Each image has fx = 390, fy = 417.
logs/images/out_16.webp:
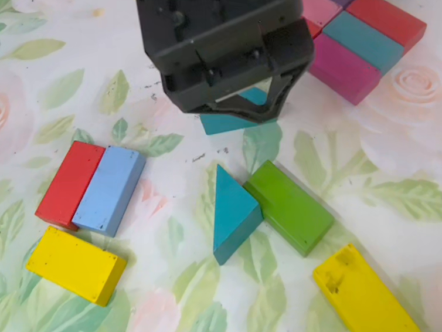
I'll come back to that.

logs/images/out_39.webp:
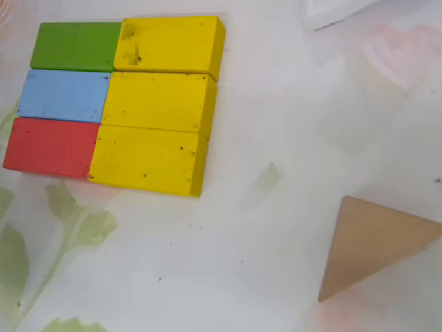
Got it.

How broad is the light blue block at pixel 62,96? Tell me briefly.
Approximately 2.8 cm.

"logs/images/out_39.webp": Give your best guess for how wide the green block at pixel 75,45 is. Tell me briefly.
It's about 3.0 cm across.

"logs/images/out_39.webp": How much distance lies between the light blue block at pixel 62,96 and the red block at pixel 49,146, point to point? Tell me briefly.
Around 2.9 cm.

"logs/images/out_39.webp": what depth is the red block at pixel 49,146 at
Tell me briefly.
I'd estimate 22.8 cm.

